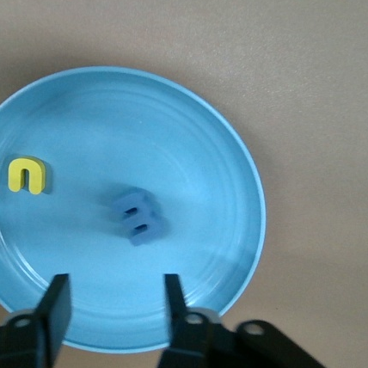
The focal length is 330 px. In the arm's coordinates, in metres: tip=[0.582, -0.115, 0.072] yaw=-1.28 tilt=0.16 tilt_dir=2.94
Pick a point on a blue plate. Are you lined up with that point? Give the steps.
Blue plate: pixel (222, 166)
Spot straight below the gripper: (129, 231)
Offset right in the picture ≈ 0.060 m
Offset up in the picture ≈ 0.045 m
Picture right, in the arm's axes = (cos(yaw), sin(yaw)) = (cos(-1.28), sin(-1.28)) = (0.287, -0.958)
Picture up, in the arm's axes = (-sin(yaw), cos(yaw)) = (0.958, 0.287)
Move = offset right × picture right + offset up × picture up = 0.060 × (0.287, -0.958) + 0.045 × (0.958, 0.287) = (0.060, -0.045) m
Target = tip + move = (0.582, -0.115) + (0.060, -0.045) = (0.642, -0.160) m
Distance to move = √(0.060² + (-0.045)²) = 0.075 m
Lined up (within 0.02 m)? 0.075 ≥ 0.02, so no
